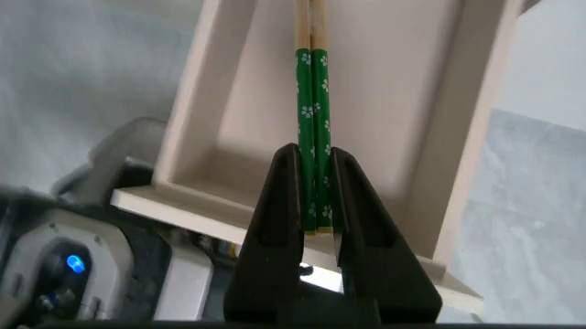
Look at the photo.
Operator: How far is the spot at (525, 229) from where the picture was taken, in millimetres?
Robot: 820 millimetres.
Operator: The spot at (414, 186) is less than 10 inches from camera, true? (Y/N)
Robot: N.
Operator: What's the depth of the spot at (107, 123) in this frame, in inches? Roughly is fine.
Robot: 34 inches.
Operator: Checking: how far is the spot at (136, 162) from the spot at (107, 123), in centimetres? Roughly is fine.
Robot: 33 centimetres.
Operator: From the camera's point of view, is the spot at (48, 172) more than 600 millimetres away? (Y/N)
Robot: Y.
